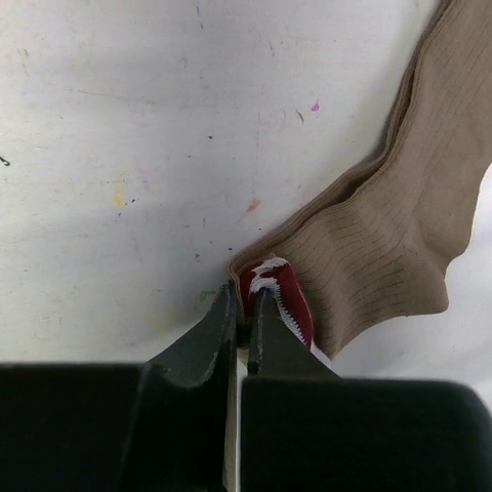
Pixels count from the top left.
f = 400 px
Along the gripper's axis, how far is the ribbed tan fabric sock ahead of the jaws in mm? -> Around 37 millimetres.
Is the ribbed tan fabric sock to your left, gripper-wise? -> Nope.
